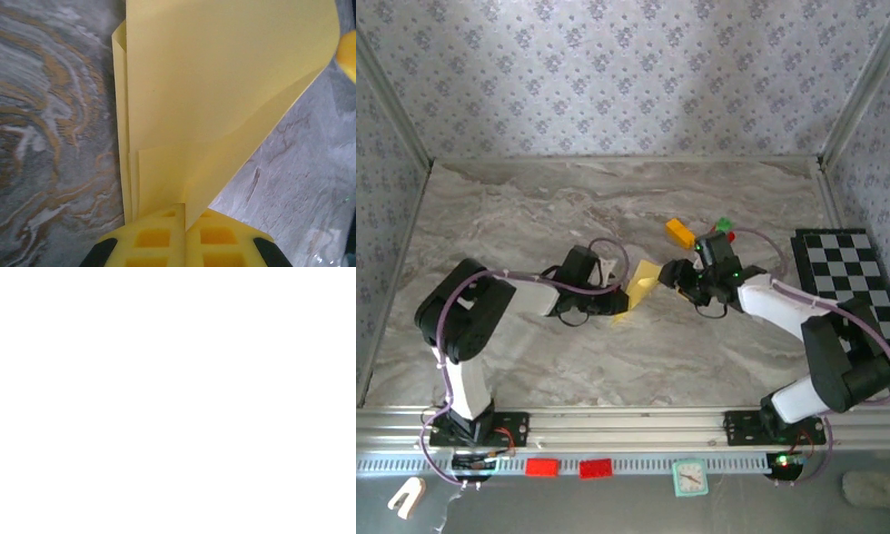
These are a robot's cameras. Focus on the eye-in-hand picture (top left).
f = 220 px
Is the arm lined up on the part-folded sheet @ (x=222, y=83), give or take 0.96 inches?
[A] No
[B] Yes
A
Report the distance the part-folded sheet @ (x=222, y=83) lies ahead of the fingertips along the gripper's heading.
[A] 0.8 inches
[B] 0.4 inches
A
